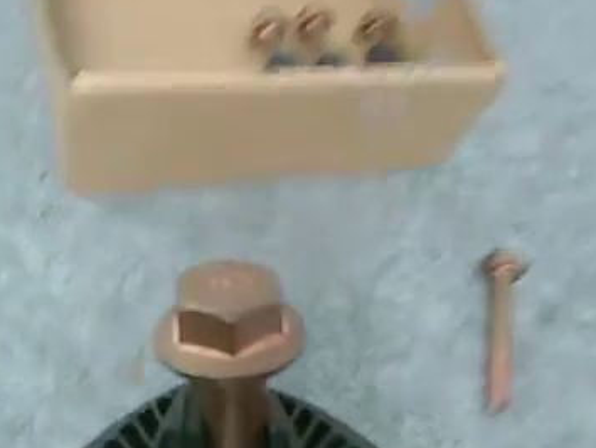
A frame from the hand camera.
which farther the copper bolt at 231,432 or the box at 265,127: The box
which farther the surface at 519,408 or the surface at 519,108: The surface at 519,108
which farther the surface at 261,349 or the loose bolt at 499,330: The loose bolt at 499,330
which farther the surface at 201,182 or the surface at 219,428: The surface at 201,182
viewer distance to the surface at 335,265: 349 mm
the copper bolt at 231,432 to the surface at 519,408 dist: 258 mm
